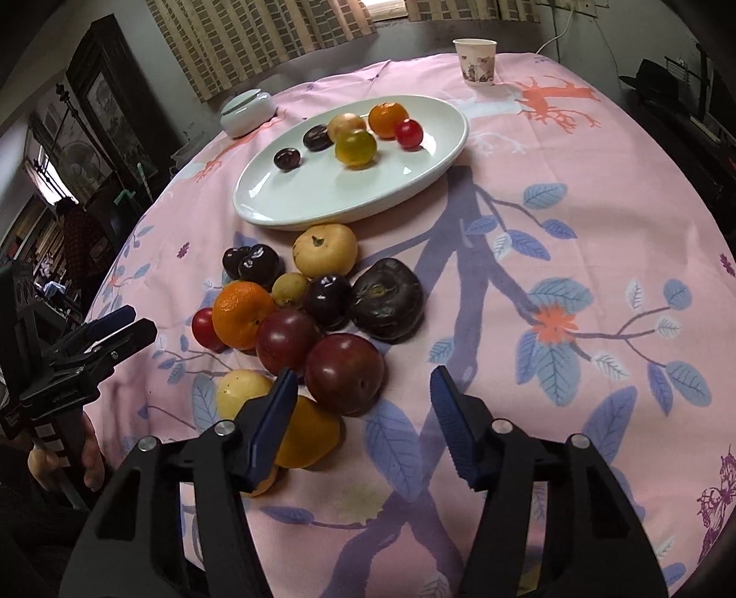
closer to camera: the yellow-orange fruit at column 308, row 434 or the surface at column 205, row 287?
It looks like the yellow-orange fruit at column 308, row 434 is nearer.

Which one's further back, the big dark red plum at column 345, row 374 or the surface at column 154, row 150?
The more distant is the surface at column 154, row 150.

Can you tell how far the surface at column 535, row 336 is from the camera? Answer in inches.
Roughly 5.2 in.

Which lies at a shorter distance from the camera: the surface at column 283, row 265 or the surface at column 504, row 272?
Closer: the surface at column 504, row 272

